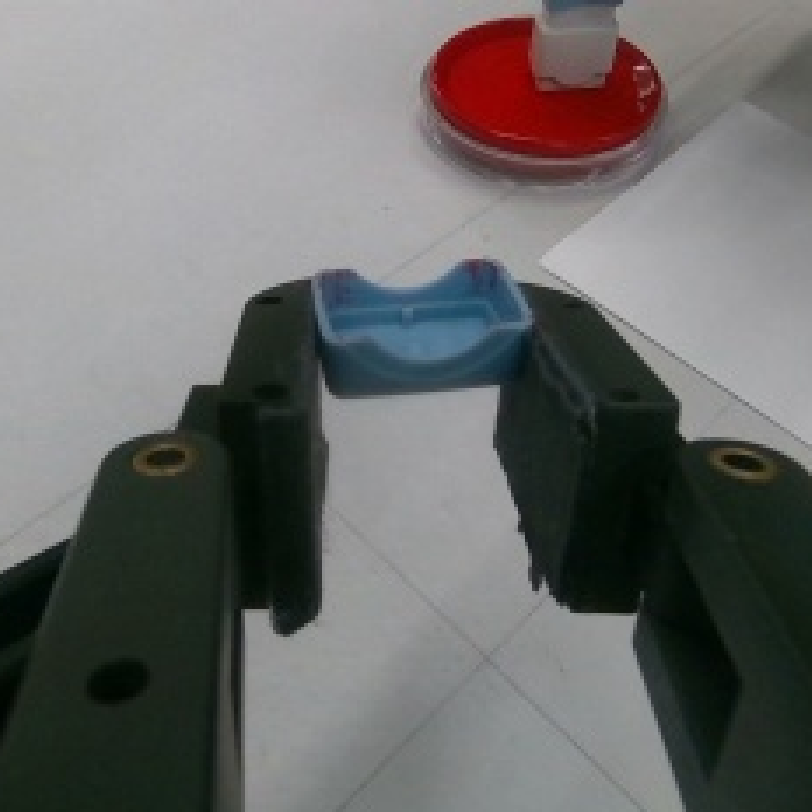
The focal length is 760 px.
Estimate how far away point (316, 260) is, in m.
0.22
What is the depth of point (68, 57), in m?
0.29
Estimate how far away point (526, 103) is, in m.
0.25
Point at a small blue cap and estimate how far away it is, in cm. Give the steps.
Position in the image: (418, 330)
Edge pixels: (319, 336), (532, 320)
Size in pixels = sqrt((532 - 319)^2 + (336 - 320)^2) = 214 px
True size ≈ 2.4 cm
Depth = focal length * true size / size in pixels = 760 * 2.4 / 214 = 8.5 cm
